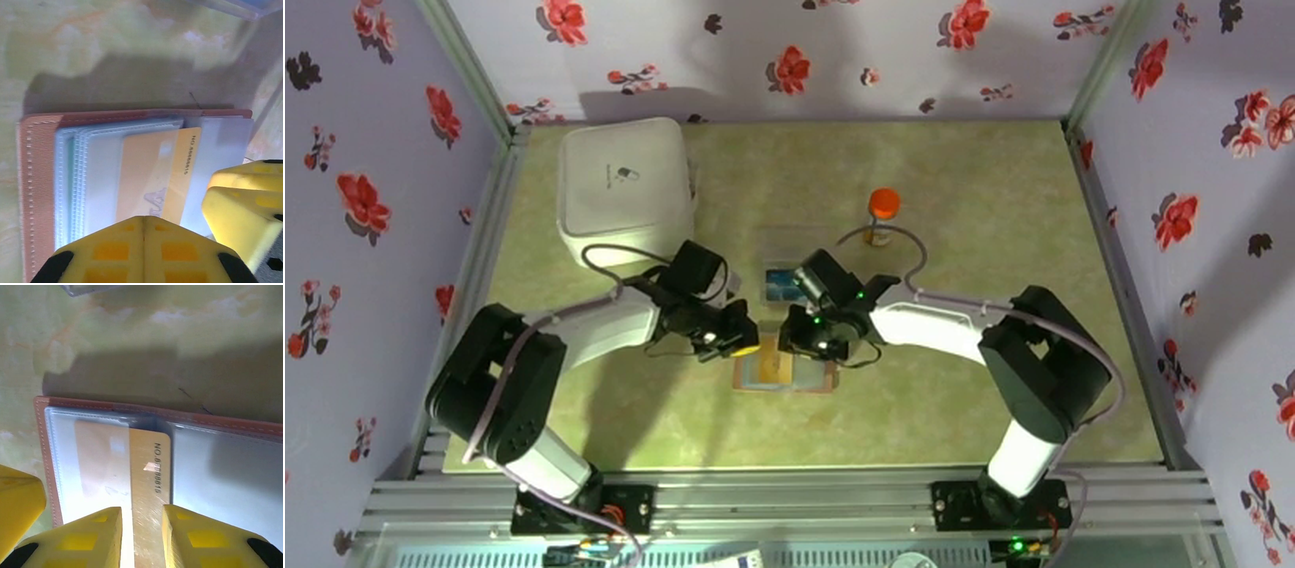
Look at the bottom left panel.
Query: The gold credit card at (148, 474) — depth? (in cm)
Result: 10.8
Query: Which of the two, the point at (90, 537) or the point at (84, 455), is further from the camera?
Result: point at (84, 455)
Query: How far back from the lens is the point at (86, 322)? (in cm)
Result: 11.3
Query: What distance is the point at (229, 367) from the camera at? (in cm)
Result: 8.9
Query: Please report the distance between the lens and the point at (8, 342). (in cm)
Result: 14.5
